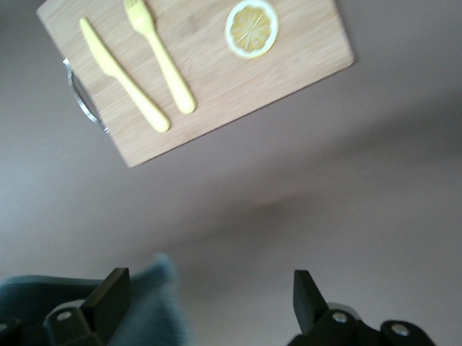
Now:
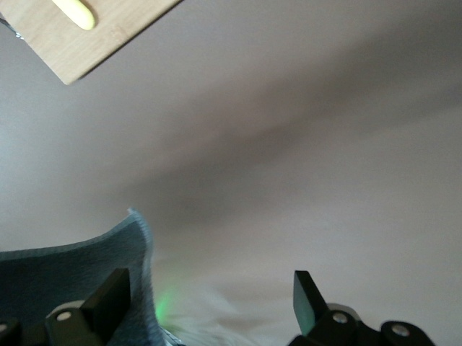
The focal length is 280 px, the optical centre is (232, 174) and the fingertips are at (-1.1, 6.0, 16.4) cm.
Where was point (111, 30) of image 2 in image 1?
[179, 134]
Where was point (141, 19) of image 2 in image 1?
[203, 129]
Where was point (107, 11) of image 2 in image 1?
[180, 121]
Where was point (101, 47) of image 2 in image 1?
[167, 144]
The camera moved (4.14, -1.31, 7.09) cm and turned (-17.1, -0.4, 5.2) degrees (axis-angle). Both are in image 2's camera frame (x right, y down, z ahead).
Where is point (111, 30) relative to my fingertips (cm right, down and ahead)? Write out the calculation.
Same point in image 1: (179, 134)
Lens distortion: small
With the camera's turn undone = (179, 134) rotated by (17.1, 0.4, -5.2) degrees = (169, 48)
Disparity in x = 169 - 111 = 58 px
Pixels from centre = 169 - 232 = -63 px
Depth = (focal length * move right - pixels from centre * move ahead) / disparity = (280 * 4.14 - (-63) * 7.09) / 58 = (1159.2 - (-446.67)) / 58 = 1605.87 / 58 = 27.7 cm
Right of the camera ≈ -12.2 cm
Down from the camera ≈ -14.3 cm
From the fingertips = (right, down, depth) - fingertips = (-12.2, -14.3, 27.7) - (-1.1, 6.0, 16.4) = (-11.1, -20.3, 11.3) cm
Between the fingers? no
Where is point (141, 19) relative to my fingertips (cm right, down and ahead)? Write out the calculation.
Same point in image 1: (203, 129)
Lens distortion: small
With the camera's turn undone = (203, 129) rotated by (17.1, 0.4, -5.2) degrees = (194, 39)
Disparity in x = 194 - 141 = 53 px
Pixels from centre = 194 - 232 = -38 px
Depth = (focal length * move right - pixels from centre * move ahead) / disparity = (280 * 4.14 - (-38) * 7.09) / 53 = (1159.2 - (-269.42)) / 53 = 1428.62 / 53 = 27.0 cm
Right of the camera ≈ -8.9 cm
Down from the camera ≈ -15.1 cm
From the fingertips = (right, down, depth) - fingertips = (-8.9, -15.1, 27.0) - (-1.1, 6.0, 16.4) = (-7.8, -21.1, 10.6) cm
Between the fingers? no
